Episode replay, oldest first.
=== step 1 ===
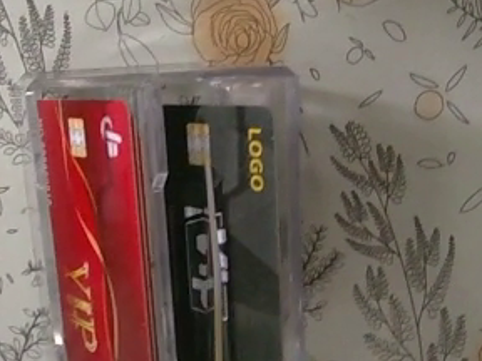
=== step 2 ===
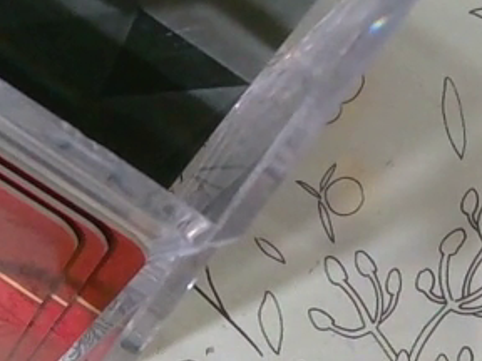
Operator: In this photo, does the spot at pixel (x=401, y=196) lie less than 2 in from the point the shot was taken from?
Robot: No.
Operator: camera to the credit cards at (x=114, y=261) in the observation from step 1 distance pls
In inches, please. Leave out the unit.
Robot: 7
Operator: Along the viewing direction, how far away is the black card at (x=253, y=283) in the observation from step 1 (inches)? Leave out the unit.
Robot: 7
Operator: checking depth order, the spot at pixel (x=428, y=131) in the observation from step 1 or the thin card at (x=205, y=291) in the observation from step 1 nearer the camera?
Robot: thin card at (x=205, y=291) in the observation from step 1
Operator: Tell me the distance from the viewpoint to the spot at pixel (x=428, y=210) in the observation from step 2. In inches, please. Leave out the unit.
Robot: 5
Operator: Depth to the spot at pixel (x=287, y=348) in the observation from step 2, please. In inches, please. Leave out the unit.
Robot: 5
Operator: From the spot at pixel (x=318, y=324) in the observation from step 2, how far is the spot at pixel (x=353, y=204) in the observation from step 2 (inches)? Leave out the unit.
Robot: 1
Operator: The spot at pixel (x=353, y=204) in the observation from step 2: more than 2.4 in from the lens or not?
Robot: Yes.
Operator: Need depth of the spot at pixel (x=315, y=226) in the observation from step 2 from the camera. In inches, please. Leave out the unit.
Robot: 4
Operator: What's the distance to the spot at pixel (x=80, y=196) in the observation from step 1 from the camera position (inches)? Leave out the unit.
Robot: 7
